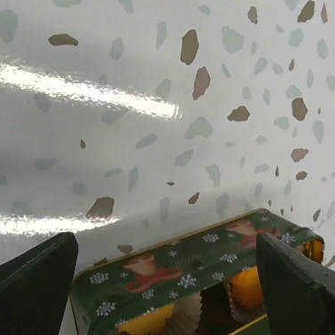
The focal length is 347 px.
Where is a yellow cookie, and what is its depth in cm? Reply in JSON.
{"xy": [147, 324], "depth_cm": 22.4}
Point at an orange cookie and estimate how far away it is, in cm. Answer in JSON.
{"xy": [248, 288], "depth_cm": 25.3}
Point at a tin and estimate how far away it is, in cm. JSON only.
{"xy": [178, 263], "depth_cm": 21.4}
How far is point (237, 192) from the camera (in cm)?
26.3
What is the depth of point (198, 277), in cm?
20.2
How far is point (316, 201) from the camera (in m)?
0.320
